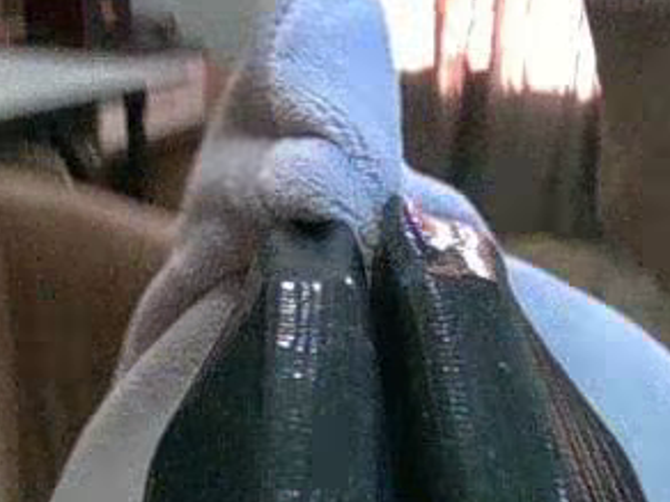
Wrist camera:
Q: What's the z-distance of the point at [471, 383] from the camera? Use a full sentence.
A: The distance from the camera to the point at [471, 383] is 6.7cm.
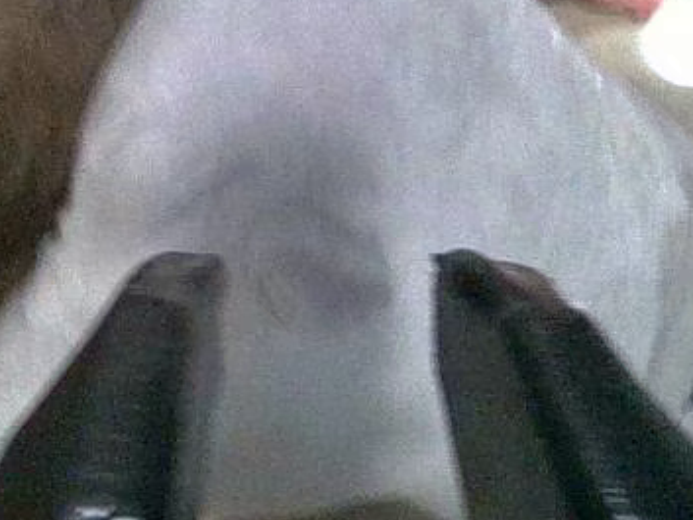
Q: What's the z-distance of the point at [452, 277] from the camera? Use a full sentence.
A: The distance from the camera to the point at [452, 277] is 10.4cm.
